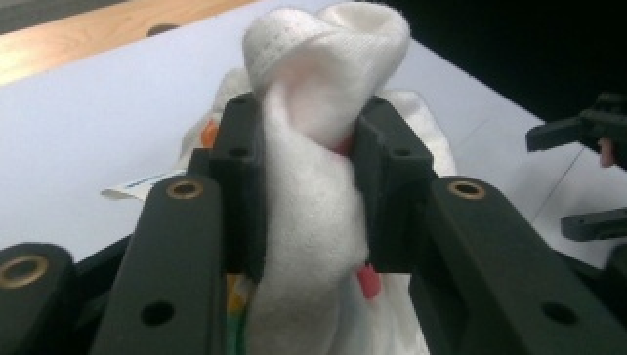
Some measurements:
[request] What depth does the camera see the white cloth at [317, 227] at in centimetres? No need to be exact. Tell me briefly.
[reply] Close to 9 centimetres.
[request] What's the depth of the point at [38, 147] in this frame in centimetres? No need to be exact. Tell me briefly.
[reply] 31 centimetres from the camera.
[request] Distance of the point at [456, 326] from the lens in centimetres? No need to be exact. Answer in a sentence.
[reply] That's 7 centimetres.
[request] What's the camera's distance to the point at [153, 38] in centimetres? No need to be exact. Answer in a sentence.
[reply] It's about 42 centimetres away.
[request] From the camera, how far is the point at [168, 88] in centimetres? No need to be exact. Answer in a sentence.
[reply] It's roughly 38 centimetres from the lens.
[request] What's the range from the camera to the point at [262, 205] in centimetres? No need to be exact. Tell me briefly.
[reply] About 9 centimetres.
[request] Is the point at [481, 22] farther from the camera than the point at [116, 39], or is it the other way around? Answer in a sentence.
[reply] That would be the point at [481, 22].
[request] What distance separates the point at [38, 147] from the white cloth at [317, 227] in centimetres? No need to be exact. Tell me briefly.
[reply] Close to 31 centimetres.
